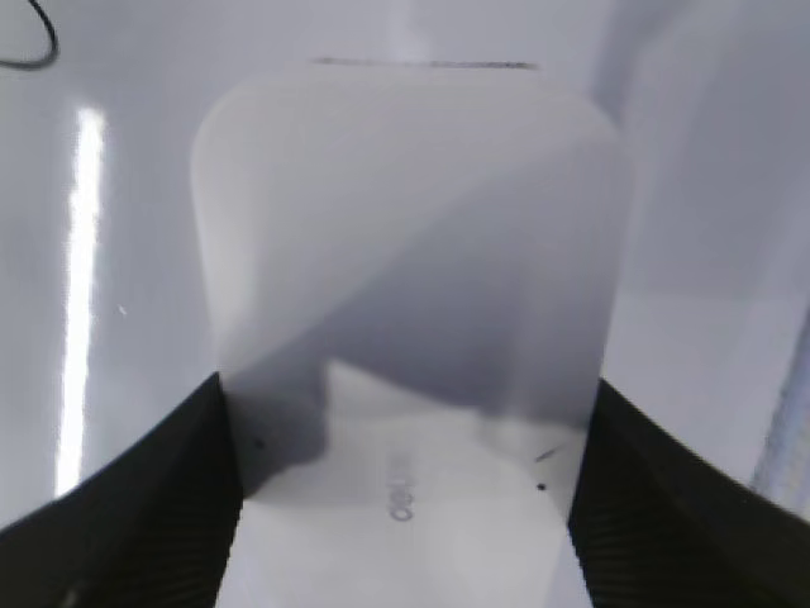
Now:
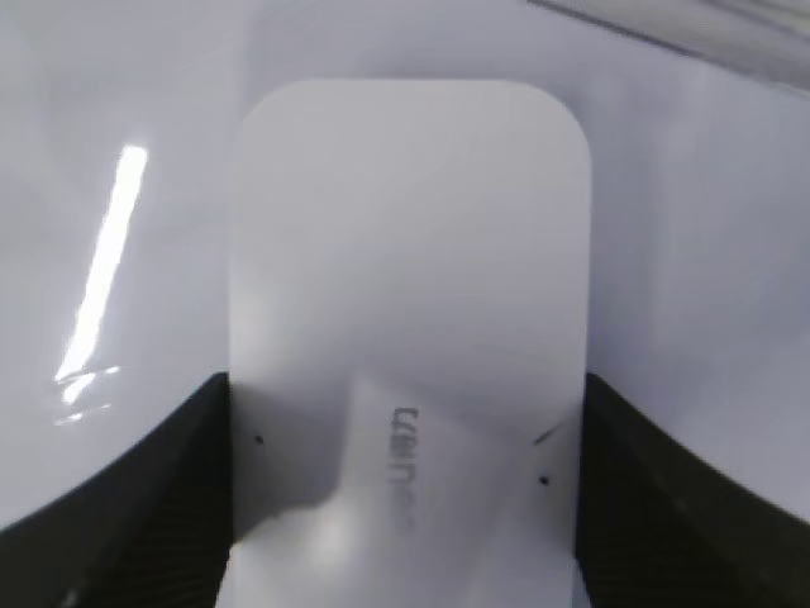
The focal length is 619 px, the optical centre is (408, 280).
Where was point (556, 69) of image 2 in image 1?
out of view
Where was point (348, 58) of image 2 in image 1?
out of view
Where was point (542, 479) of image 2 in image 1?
moved
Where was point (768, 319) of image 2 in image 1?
out of view
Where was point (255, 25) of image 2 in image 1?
out of view
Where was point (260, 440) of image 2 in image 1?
moved
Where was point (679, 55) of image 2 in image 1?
out of view
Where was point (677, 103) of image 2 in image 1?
out of view
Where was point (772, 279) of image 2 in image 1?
out of view
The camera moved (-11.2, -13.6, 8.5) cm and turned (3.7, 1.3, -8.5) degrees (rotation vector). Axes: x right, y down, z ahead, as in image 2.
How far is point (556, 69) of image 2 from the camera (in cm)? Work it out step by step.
Match in image 1: out of view, so can't triangulate
Depth ≈ 12.8 cm
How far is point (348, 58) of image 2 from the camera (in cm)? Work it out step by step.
Match in image 1: out of view, so can't triangulate
Depth ≈ 13.2 cm
